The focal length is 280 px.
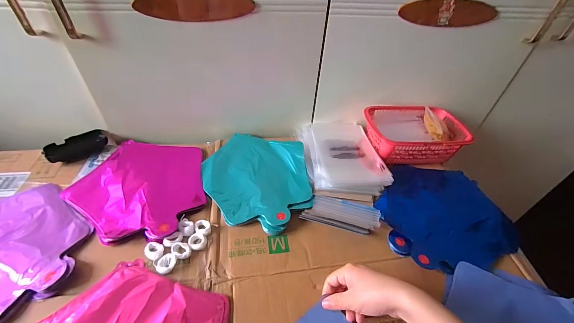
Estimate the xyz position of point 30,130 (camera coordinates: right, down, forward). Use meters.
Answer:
(-0.872, -0.107, 0.942)

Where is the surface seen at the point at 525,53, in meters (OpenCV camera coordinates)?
(0.523, -0.237, 0.609)

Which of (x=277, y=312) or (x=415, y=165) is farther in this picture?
(x=415, y=165)

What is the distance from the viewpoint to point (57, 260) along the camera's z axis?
0.411 metres

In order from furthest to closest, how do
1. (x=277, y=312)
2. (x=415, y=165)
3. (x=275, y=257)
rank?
(x=415, y=165) > (x=275, y=257) > (x=277, y=312)

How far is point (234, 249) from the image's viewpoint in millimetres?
449

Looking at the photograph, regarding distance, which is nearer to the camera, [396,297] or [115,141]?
[396,297]

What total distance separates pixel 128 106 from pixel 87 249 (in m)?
0.299

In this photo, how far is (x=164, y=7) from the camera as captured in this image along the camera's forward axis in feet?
1.520

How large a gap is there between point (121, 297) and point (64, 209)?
0.718 feet

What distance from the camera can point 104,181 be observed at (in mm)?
532

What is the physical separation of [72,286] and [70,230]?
3.88 inches

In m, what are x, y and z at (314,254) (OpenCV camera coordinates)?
(0.045, 0.152, 0.451)

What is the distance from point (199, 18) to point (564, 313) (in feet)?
2.429

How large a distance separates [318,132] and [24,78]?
3.245 feet

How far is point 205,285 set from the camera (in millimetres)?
408

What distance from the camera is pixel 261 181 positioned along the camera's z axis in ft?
1.788

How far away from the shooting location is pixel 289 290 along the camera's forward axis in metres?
0.409

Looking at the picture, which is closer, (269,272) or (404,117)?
(269,272)

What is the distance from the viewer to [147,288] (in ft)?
1.283

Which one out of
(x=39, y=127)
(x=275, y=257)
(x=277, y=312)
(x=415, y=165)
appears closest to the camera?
(x=277, y=312)

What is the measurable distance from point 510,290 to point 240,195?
46.4 centimetres

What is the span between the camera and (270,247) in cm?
45.4
